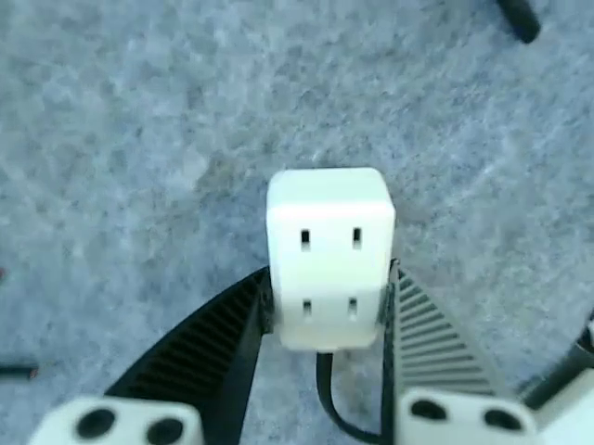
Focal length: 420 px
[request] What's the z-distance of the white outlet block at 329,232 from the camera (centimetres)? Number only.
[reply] 10.9
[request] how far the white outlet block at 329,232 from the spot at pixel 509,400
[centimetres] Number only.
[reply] 5.3
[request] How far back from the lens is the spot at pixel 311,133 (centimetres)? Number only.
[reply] 11.2
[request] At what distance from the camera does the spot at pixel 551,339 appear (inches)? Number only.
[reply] 6.6
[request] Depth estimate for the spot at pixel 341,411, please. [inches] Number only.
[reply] 6.8
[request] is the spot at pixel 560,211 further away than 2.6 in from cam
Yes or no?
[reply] yes
